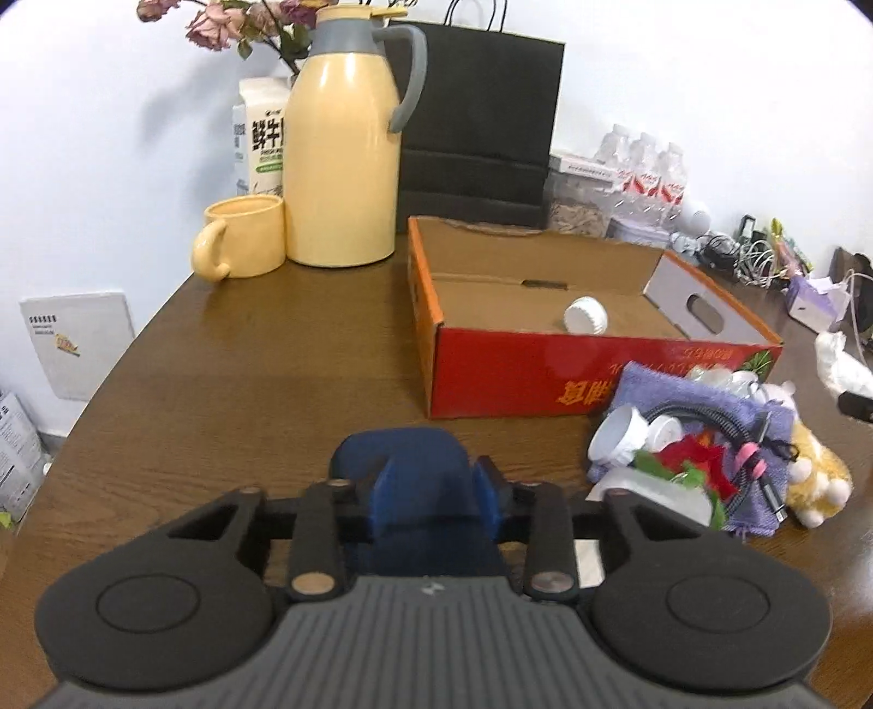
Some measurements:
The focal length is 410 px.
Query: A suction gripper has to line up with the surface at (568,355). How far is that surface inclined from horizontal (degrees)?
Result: 87 deg
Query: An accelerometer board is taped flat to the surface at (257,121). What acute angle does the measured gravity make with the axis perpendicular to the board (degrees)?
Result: 90 deg
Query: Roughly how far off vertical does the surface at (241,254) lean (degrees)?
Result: 1 deg
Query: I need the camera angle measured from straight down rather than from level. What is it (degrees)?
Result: 56 deg
